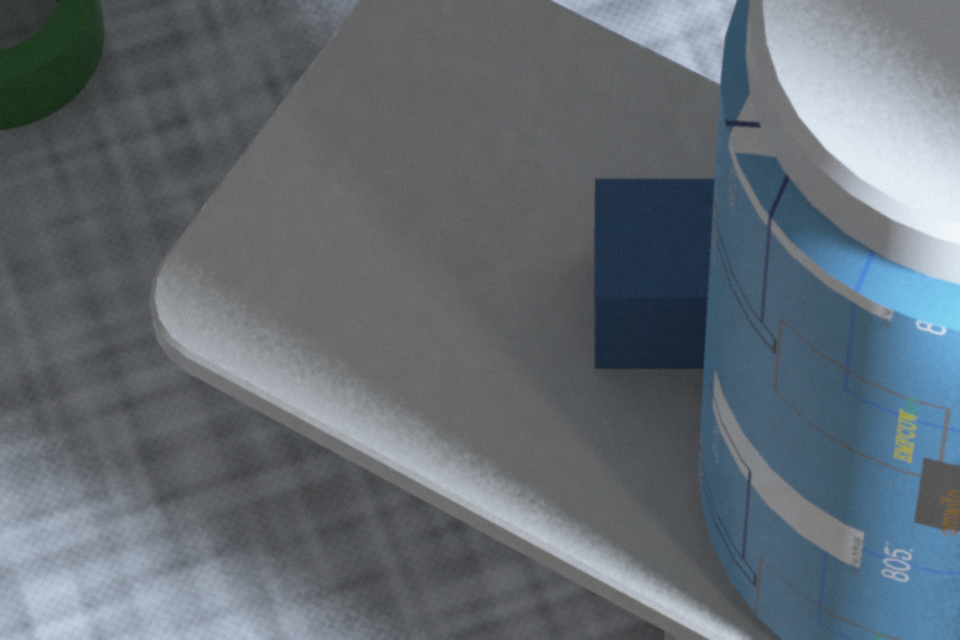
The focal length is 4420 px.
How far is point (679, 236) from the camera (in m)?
0.780
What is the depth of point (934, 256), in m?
0.639
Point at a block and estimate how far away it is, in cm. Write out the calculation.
Location: (651, 272)
Edges: (654, 179), (654, 368)
Apparent span = 368 - 179 = 189 px
Physical span ≈ 3.5 cm
Depth = focal length * physical span / apparent span = 4420 * 3.5 / 189 = 81.9 cm
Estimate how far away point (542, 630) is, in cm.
87.6
